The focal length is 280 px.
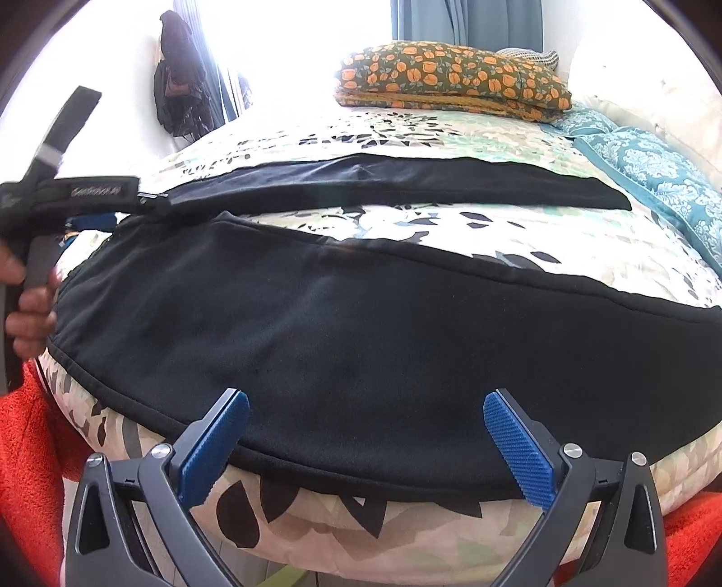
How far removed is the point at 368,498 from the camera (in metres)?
0.107

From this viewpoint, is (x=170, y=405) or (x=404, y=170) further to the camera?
(x=404, y=170)

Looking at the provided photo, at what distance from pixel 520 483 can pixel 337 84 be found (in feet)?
3.768

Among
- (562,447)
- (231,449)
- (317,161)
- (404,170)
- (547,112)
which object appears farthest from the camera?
(547,112)

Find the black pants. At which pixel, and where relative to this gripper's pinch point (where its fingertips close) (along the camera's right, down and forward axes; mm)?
(351, 342), offset (-9, -18, 30)

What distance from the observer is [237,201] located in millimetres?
280

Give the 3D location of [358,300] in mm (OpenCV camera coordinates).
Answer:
(-4, -6, 180)

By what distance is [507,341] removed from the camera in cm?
15.4

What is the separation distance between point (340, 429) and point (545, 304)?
16.2 cm

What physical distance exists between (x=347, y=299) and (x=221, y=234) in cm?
15.1

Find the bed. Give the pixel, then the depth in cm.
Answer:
(451, 230), 24.6 cm

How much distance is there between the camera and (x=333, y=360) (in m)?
0.153

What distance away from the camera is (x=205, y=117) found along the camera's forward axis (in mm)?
1732

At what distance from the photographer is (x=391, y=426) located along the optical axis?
0.416ft

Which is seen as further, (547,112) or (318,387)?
(547,112)

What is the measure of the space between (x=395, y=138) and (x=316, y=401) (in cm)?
59.8

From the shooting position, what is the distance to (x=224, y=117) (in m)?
1.956

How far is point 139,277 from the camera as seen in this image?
21.3 centimetres

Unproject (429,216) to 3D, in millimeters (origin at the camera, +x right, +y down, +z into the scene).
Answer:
(67, -97, 270)
